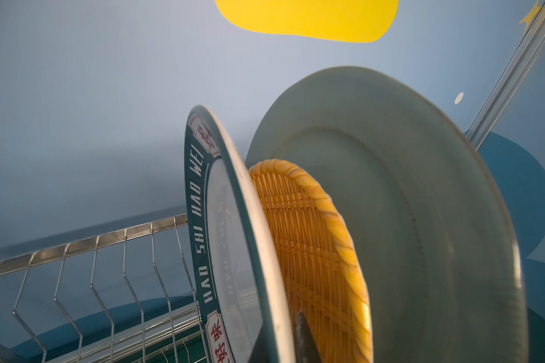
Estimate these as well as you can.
Estimate the camera's range to the yellow woven plate @ <344, 341>. (Unit: centimetres) A rough figure will do.
=> around 8 cm
Looking down from my wrist, is the yellow woven plate @ <344, 341> off to my left? Yes or no?
=> no
